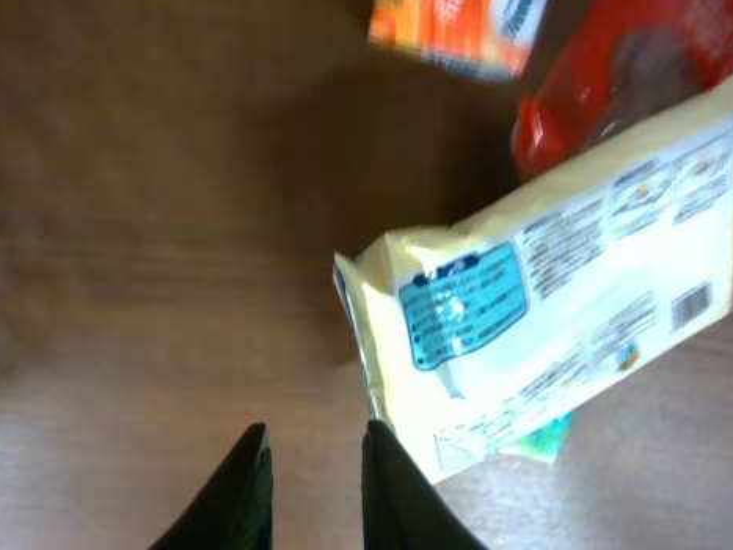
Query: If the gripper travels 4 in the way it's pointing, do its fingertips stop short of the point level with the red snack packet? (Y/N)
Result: Y
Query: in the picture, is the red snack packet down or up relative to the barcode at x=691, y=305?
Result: up
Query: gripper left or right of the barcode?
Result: left
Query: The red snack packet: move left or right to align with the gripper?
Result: left
